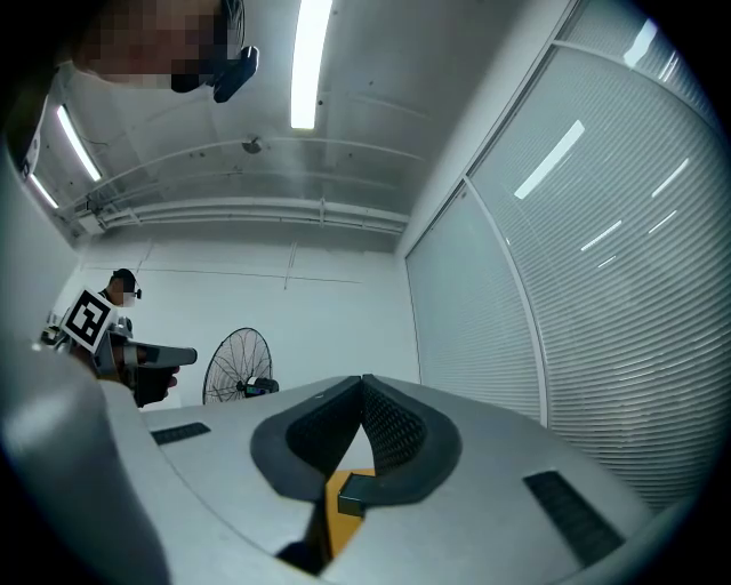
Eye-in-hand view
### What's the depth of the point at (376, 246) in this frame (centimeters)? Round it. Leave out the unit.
248

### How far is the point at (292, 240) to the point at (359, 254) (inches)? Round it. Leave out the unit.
38

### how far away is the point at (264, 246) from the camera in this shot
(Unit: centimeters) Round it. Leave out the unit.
216

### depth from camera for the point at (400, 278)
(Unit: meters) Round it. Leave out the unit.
2.15

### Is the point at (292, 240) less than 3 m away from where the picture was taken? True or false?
True.

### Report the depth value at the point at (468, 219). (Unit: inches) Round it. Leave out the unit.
42

